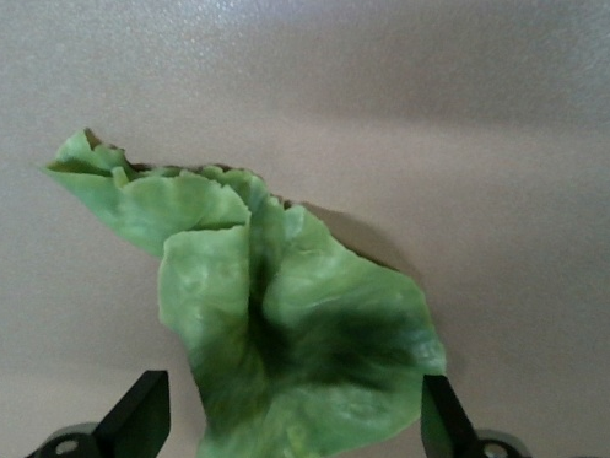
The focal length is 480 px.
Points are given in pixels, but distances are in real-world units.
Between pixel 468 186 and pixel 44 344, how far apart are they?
0.158 metres

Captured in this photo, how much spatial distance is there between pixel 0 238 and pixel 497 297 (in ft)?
0.536

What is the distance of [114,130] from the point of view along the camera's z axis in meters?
0.141

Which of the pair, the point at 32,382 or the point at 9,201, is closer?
the point at 9,201

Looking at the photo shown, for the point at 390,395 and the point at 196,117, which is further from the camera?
the point at 390,395

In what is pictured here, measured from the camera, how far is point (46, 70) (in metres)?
0.137

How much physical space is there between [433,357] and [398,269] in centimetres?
3.1

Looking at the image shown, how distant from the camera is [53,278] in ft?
0.543

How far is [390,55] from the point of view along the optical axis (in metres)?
0.123

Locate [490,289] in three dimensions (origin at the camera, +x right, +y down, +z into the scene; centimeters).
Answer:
(5.8, 1.9, 14.5)

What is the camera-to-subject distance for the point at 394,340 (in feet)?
0.486

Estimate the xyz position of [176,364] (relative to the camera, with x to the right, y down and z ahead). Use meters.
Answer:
(-0.046, 0.049, 0.174)

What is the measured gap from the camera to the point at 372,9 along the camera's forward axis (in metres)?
0.119

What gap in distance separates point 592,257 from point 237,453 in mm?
124

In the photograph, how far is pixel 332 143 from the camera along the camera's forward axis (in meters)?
0.134

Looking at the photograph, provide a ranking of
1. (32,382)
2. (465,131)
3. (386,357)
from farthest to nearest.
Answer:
(32,382)
(386,357)
(465,131)

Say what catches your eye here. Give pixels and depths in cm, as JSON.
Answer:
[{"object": "lettuce", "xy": [273, 339], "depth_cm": 15.1}]

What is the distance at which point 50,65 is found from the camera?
0.446 ft
